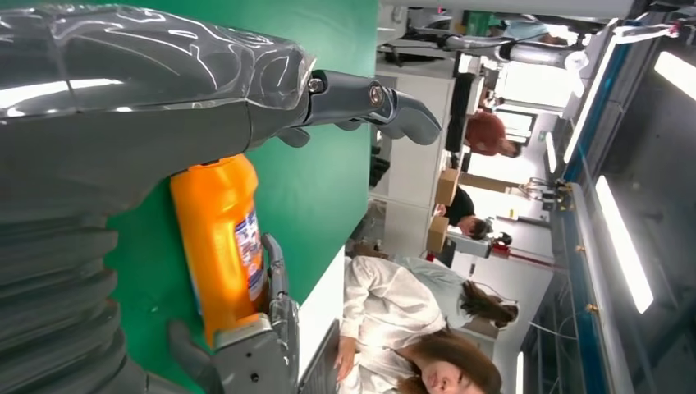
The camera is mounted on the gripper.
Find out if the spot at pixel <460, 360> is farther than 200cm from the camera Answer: no
